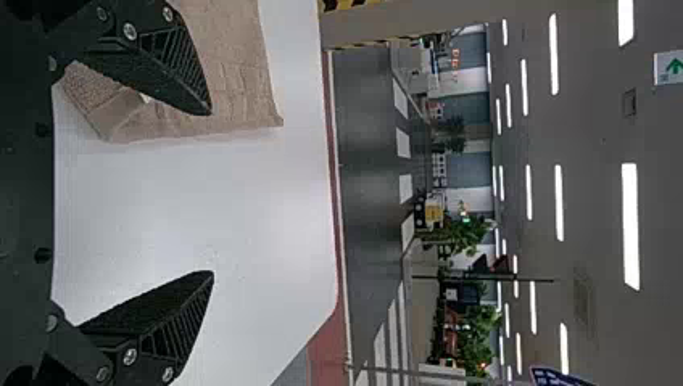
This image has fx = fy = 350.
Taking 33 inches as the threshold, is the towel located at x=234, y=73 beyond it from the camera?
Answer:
no
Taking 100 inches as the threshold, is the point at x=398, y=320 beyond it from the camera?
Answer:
yes
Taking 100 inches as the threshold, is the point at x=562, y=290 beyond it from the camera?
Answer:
yes
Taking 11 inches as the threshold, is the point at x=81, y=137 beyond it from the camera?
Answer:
no
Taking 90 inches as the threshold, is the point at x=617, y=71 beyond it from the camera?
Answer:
yes
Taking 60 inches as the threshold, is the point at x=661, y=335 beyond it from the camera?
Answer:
yes
